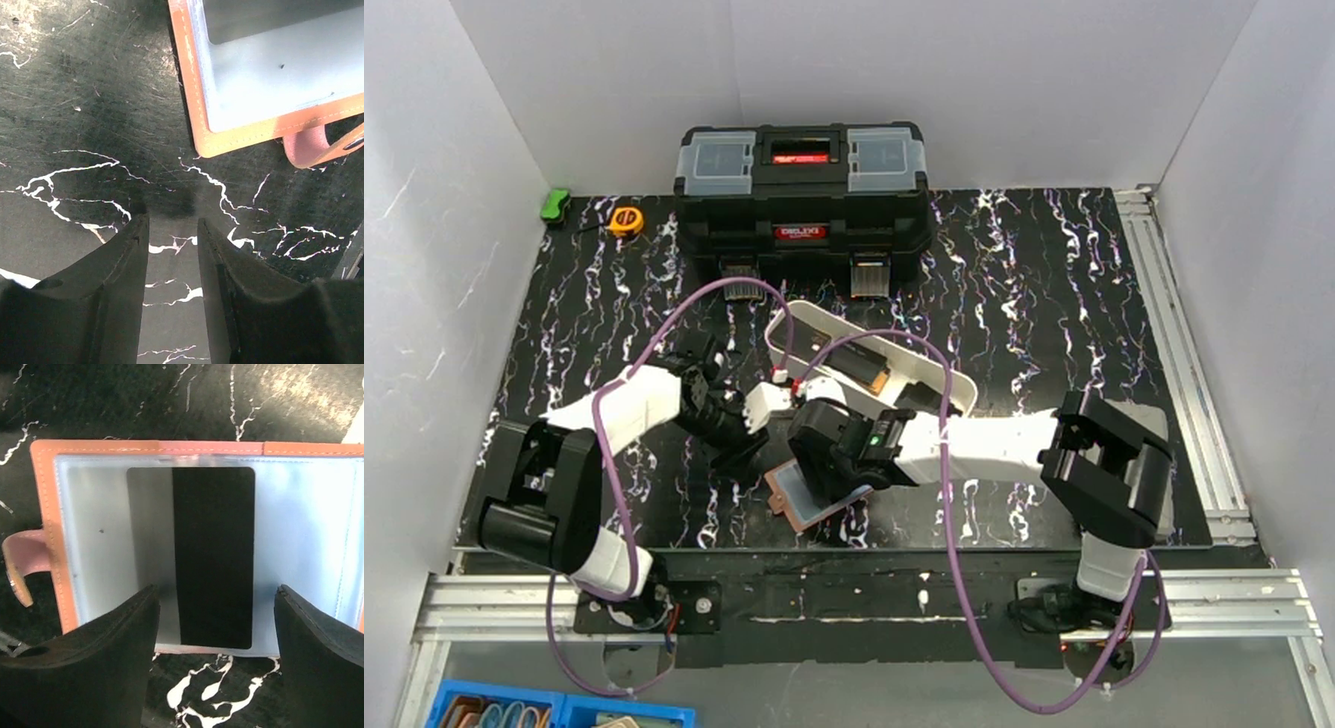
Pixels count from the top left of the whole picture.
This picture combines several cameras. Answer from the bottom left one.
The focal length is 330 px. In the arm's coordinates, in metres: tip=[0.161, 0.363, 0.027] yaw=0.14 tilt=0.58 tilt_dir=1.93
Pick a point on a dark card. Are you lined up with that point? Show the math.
Dark card: pixel (212, 554)
Going straight down, the gripper lands at: (218, 584)
Error right in the picture ≈ -0.003 m
Error up in the picture ≈ 0.016 m
Picture right, in the arm's axes = (cos(yaw), sin(yaw)) = (cos(0.14), sin(0.14)) = (0.990, 0.140)
Picture up, in the arm's axes = (-sin(yaw), cos(yaw)) = (-0.140, 0.990)
Move = error right * picture right + error up * picture up = -0.003 * (0.990, 0.140) + 0.016 * (-0.140, 0.990) = (-0.005, 0.015) m
Goal = tip + move = (0.161, 0.363) + (-0.005, 0.015) = (0.156, 0.378) m
Distance to move = sqrt((-0.005)^2 + 0.015^2) = 0.016 m
Lined up (within 0.02 m)? 0.016 < 0.02, so yes
